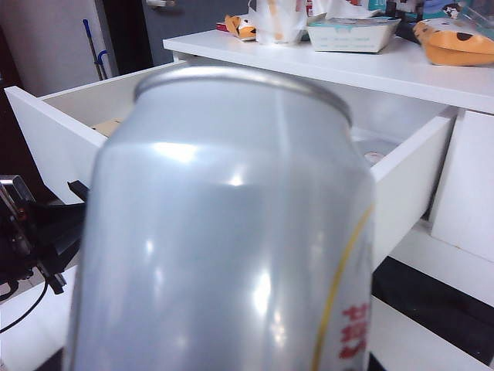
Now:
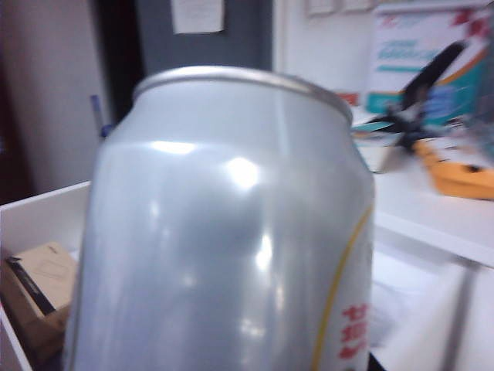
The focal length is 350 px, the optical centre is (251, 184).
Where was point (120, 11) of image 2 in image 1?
out of view
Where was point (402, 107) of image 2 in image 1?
[401, 1]
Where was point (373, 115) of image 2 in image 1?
[374, 11]
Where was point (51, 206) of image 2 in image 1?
[78, 101]
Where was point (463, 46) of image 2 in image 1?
out of view
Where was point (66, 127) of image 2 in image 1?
[60, 54]
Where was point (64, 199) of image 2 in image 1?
[89, 95]
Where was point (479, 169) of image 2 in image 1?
[469, 36]
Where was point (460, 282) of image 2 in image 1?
[446, 128]
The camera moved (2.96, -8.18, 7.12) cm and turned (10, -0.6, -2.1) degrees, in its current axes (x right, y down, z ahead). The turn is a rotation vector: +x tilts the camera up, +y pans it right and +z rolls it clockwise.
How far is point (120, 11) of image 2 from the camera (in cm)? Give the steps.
In image 1: out of view, so can't triangulate
Estimated depth ≈ 147.9 cm
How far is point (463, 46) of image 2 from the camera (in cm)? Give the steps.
In image 1: out of view, so can't triangulate
Estimated depth ≈ 51.4 cm
